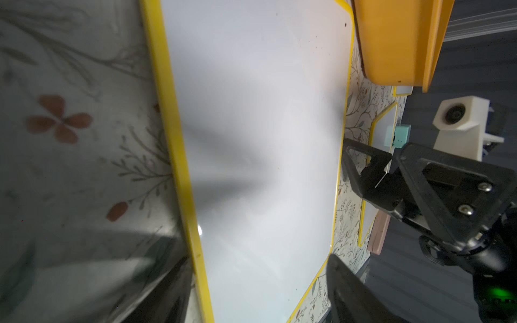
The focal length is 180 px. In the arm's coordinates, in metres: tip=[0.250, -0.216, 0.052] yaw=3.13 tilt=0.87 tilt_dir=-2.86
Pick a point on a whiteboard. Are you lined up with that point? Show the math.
Whiteboard: at (257, 59)
Spot straight below the gripper: (222, 238)
Offset right in the image ≈ 0.029 m
Offset up in the image ≈ 0.101 m
Image right, in the arm's axes = (cos(yaw), sin(yaw)) = (cos(3.13), sin(3.13)) = (-1.000, 0.012)
Image up, in the arm's axes = (-sin(yaw), cos(yaw)) = (-0.012, -1.000)
Move = offset right × image right + offset up × image up = 0.029 × (-1.000, 0.012) + 0.101 × (-0.012, -1.000) = (-0.030, -0.101) m
New position = tip + move = (0.250, -0.216) + (-0.030, -0.101) = (0.220, -0.317) m
Distance to move = √((-0.030)² + (-0.101)²) = 0.105 m
Lined up (within 0.02 m)? 0.105 ≥ 0.02, so no
